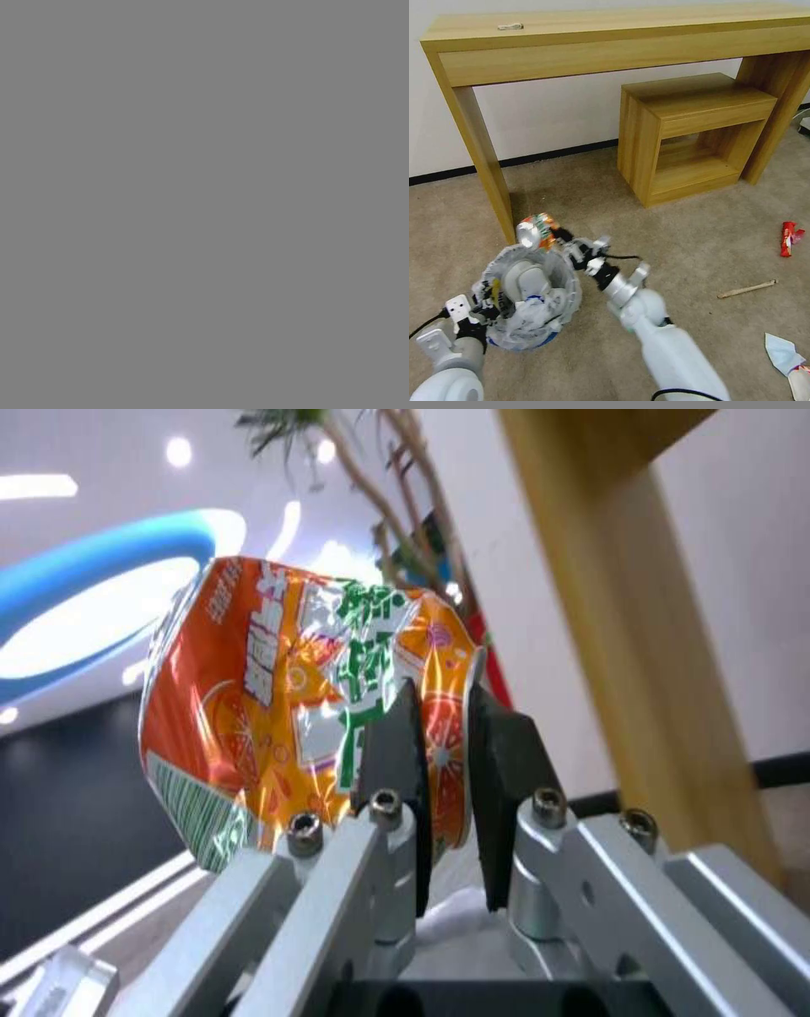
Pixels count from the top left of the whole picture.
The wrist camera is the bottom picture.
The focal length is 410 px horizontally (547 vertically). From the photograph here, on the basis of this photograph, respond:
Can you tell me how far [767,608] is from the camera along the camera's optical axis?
30.31 inches

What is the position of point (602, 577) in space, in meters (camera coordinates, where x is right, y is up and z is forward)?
(0.198, 0.102, 0.412)

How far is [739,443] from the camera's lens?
744 mm

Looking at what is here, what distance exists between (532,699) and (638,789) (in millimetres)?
812

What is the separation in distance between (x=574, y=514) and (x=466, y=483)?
2.595ft

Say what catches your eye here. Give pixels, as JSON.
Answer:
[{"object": "can", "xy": [277, 678]}]

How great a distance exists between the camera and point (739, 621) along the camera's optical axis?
80.8 centimetres

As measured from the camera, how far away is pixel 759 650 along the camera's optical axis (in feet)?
2.610

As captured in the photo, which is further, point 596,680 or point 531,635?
point 531,635

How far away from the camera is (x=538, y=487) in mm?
377

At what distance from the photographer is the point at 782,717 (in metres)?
0.795

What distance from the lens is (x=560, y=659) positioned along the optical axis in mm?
1080

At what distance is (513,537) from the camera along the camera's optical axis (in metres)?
1.075

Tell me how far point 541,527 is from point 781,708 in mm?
740

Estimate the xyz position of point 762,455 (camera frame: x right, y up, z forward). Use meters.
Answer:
(0.632, 0.344, 0.723)

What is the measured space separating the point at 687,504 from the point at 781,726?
37.8 centimetres
